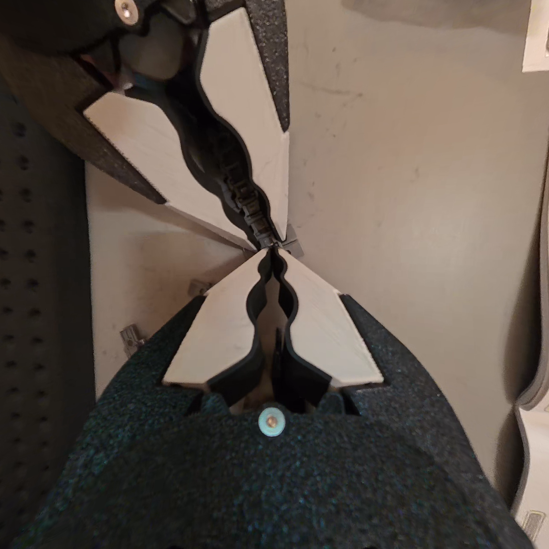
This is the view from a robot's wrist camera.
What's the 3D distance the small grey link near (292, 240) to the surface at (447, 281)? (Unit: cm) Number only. 10.3
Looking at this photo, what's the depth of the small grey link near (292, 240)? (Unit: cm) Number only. 15.6
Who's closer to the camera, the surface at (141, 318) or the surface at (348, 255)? surface at (348, 255)
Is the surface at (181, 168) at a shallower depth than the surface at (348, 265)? Yes.
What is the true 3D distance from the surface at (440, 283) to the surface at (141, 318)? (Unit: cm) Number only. 21.7
